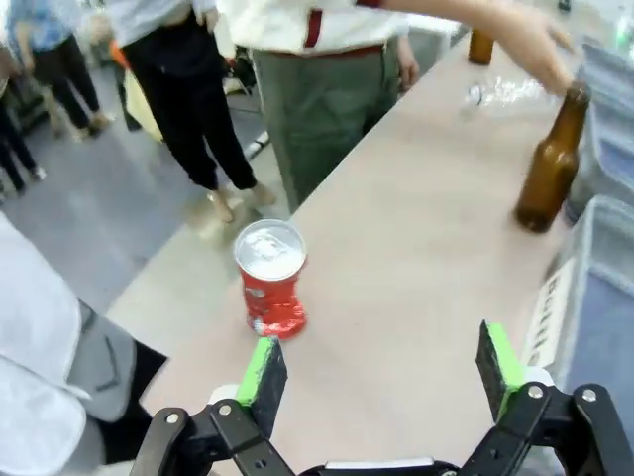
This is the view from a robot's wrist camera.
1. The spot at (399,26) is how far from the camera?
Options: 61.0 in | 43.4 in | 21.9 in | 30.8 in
21.9 in
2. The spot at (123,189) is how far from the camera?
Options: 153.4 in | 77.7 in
77.7 in
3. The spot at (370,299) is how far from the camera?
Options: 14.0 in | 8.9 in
14.0 in
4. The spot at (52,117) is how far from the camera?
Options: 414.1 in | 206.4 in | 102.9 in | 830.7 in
102.9 in
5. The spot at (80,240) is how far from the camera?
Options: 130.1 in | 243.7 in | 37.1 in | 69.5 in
69.5 in
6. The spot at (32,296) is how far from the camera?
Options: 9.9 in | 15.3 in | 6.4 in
15.3 in
